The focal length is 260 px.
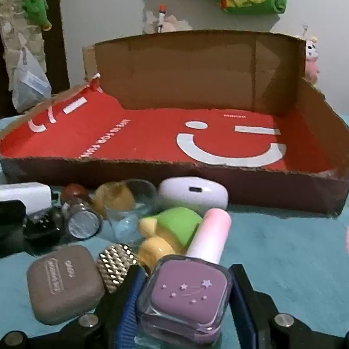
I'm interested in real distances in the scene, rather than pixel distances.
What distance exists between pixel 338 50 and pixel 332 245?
1367 millimetres

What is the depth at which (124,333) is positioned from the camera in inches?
2.78

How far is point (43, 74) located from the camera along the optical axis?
1139mm

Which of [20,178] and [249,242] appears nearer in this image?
[249,242]

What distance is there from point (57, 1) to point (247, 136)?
1.615m

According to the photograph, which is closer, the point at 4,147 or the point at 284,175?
the point at 284,175

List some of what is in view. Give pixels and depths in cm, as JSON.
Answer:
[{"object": "purple nail-polish bottle", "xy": [186, 295], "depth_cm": 9.2}]

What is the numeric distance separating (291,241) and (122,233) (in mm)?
126

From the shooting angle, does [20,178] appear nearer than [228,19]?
Yes

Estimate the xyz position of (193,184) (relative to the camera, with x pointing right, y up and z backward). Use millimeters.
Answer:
(13, -6, -173)

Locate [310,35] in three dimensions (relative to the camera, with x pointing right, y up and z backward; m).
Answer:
(0.683, 0.745, -1.066)

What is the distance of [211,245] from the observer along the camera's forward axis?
12.0cm

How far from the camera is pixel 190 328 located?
8.2cm

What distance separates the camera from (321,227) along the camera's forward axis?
179 mm

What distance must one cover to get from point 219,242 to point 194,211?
0.049 metres

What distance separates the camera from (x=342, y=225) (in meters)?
0.178

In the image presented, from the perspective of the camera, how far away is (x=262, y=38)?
345mm

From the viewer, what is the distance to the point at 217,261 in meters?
0.117
